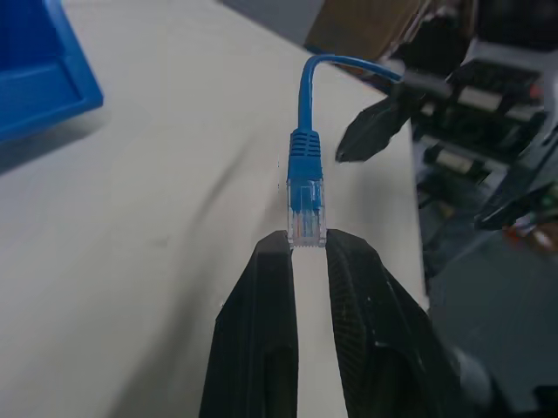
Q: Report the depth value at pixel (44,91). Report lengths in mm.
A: 167 millimeters
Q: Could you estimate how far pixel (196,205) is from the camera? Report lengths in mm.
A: 204 millimeters
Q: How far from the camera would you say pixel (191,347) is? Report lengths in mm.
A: 143 millimeters
